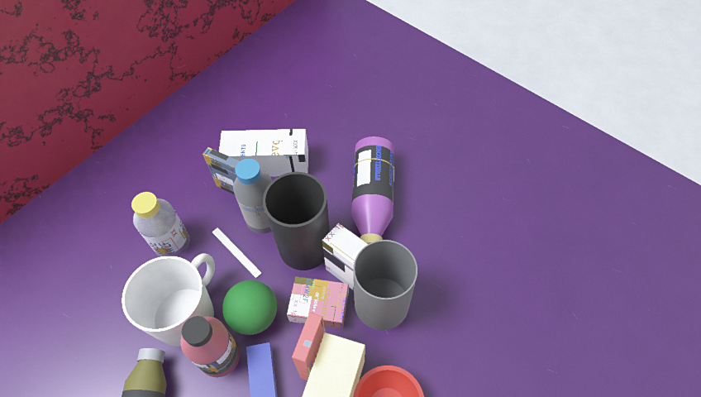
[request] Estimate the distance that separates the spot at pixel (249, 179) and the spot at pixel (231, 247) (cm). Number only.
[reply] 13
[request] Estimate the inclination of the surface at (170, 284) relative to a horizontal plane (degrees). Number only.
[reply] 85
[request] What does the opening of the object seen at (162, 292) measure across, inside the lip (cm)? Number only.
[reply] 9
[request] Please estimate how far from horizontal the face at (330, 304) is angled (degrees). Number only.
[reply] 0
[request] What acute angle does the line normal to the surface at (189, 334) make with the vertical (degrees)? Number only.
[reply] 0
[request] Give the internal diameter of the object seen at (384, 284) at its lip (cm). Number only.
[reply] 7
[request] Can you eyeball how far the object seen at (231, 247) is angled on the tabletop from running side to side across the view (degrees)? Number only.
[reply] 45
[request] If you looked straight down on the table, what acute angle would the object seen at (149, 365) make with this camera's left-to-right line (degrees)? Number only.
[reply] 89
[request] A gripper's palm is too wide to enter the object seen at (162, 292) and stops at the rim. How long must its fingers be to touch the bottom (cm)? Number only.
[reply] 8
